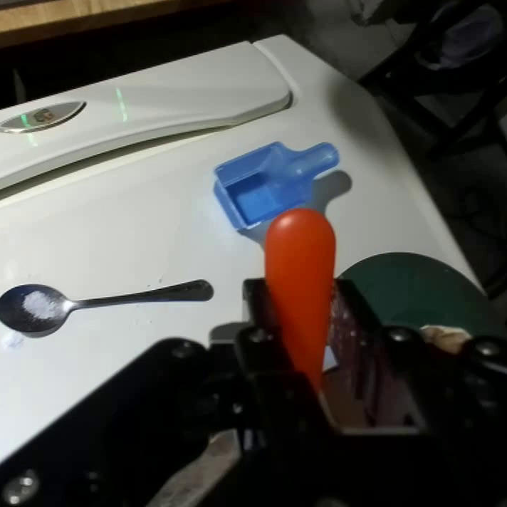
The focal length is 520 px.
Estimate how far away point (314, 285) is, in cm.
15.9
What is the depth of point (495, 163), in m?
1.80
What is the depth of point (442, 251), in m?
0.54
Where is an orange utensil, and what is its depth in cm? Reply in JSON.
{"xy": [299, 233], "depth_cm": 15.6}
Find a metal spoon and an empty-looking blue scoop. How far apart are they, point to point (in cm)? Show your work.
Metal spoon: pixel (33, 308), depth ≈ 42.3 cm
Empty-looking blue scoop: pixel (264, 180), depth ≈ 50.6 cm
Difference in the image plane ≈ 22.7 cm
Depth difference = 50.6 - 42.3 = 8.3 cm
Straight-line distance = √(difference in the image plane² + depth difference²) = √(22.7² + 8.3²) = 24.2 cm
